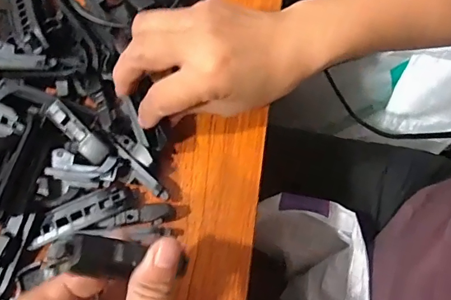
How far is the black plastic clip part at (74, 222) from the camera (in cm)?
27.1
